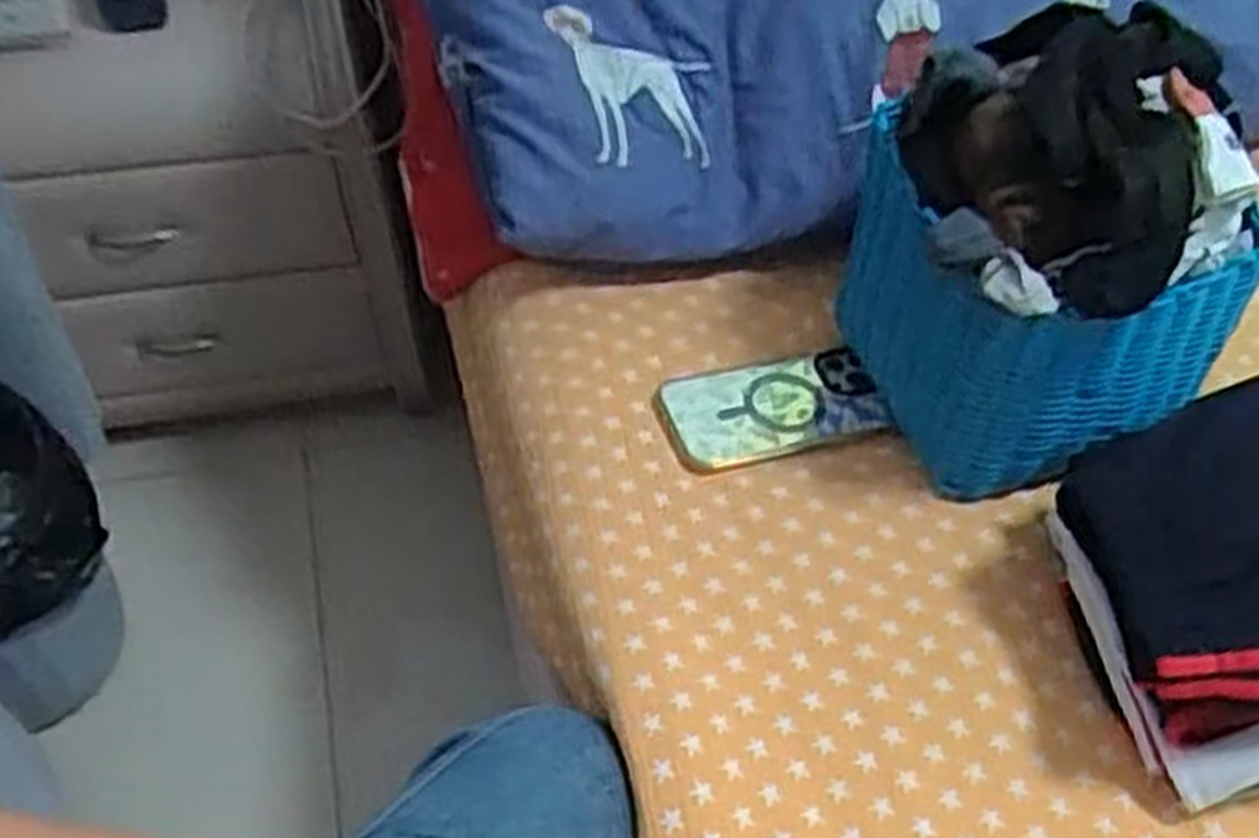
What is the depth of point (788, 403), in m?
0.860
